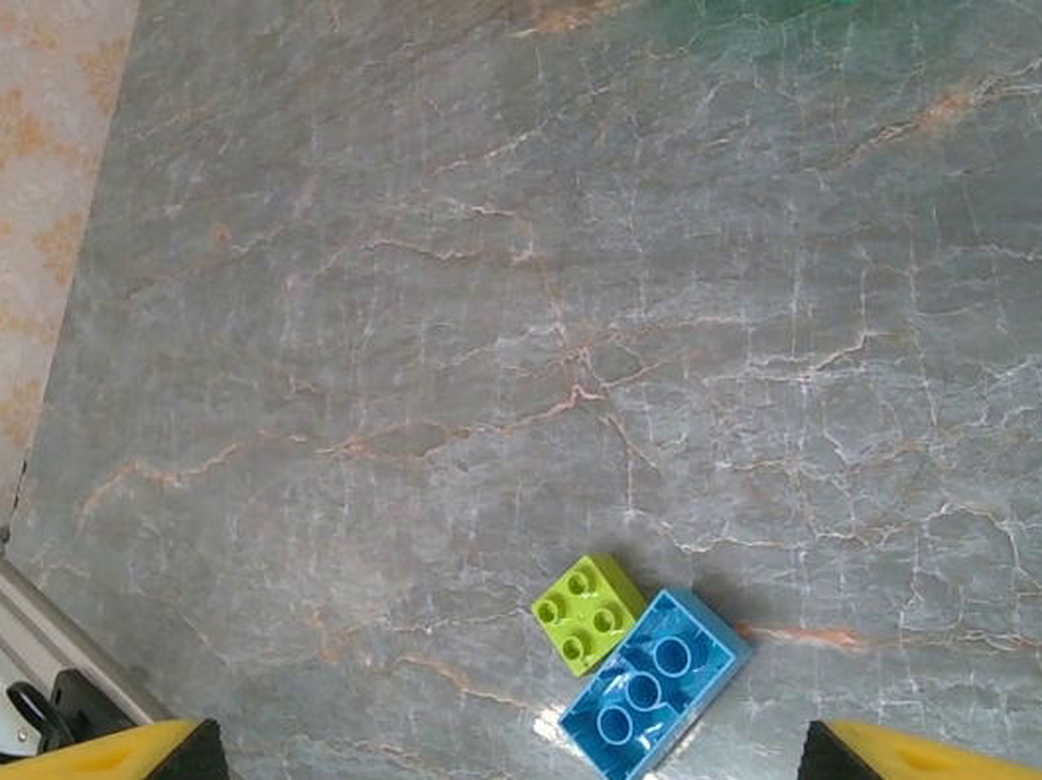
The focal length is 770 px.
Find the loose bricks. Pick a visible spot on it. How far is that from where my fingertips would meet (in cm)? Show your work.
Where the fingertips would meet: at (511, 755), depth: about 9.3 cm
Loose bricks: at (651, 688), depth: about 26.2 cm
Forward = object depth - fingertip depth = 26.2 - 9.3 = 16.9 cm
Right of the fingertips: about 4.8 cm
Down from the fingertips: about 4.0 cm
Total distance = sqrt(forward^2 + right^2 + down^2) = sqrt(16.9^2 + 4.8^2 + 4.0^2) = 18.0 cm
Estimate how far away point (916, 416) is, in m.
0.235
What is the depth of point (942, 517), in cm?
22.9
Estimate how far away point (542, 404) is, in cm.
31.4
